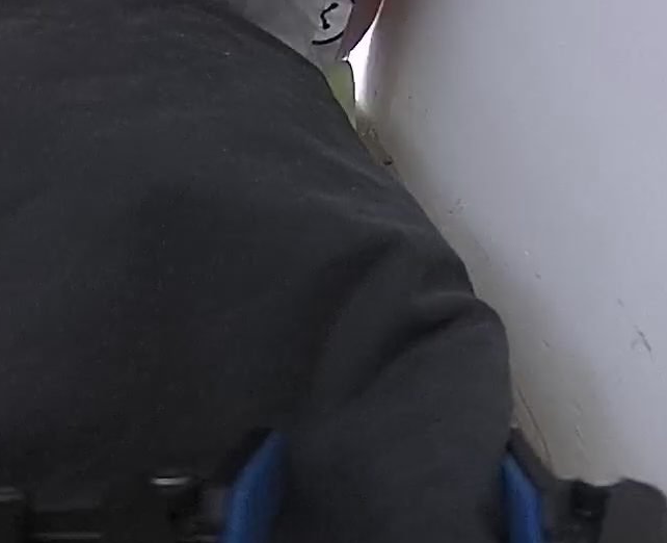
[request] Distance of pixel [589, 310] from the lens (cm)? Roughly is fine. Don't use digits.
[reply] Twenty centimetres
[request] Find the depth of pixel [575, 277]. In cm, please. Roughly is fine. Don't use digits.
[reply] Twenty-one centimetres
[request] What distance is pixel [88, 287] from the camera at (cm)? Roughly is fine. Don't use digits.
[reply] Thirteen centimetres
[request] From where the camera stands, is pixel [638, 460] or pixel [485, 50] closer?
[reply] Pixel [638, 460]
